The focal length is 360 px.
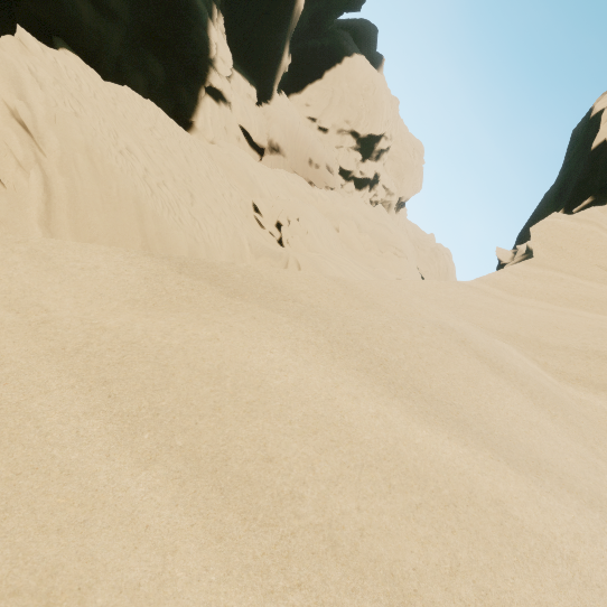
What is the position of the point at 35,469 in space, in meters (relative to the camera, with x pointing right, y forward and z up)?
(-0.76, 1.00, -0.47)

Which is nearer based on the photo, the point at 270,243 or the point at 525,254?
the point at 525,254

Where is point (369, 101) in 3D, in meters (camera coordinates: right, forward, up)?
(8.61, 47.10, 26.80)

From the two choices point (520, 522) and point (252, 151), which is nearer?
point (520, 522)

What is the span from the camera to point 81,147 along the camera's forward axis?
833 cm

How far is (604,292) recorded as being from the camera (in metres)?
4.23

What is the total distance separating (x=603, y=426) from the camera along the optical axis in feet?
7.22

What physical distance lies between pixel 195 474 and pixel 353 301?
1.43m

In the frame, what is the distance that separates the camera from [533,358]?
265cm

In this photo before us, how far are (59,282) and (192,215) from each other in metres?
9.71

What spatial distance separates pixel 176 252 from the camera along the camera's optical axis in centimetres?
957

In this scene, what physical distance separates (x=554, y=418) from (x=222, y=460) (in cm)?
182

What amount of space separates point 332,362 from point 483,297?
2.78m

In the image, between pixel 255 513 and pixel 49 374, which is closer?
pixel 255 513

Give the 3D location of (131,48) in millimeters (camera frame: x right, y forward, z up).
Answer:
(-9439, 18958, 13973)

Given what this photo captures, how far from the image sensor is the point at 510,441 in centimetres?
167

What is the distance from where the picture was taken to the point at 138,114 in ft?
43.5

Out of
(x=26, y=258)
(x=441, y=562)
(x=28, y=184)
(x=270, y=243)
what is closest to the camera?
(x=441, y=562)

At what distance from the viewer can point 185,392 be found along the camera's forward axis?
127 cm

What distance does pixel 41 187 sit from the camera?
291 inches

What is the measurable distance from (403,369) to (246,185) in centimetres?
1846

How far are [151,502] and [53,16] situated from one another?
20.4 meters

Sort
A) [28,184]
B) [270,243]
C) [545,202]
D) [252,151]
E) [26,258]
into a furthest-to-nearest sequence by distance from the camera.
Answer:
[252,151]
[545,202]
[270,243]
[28,184]
[26,258]
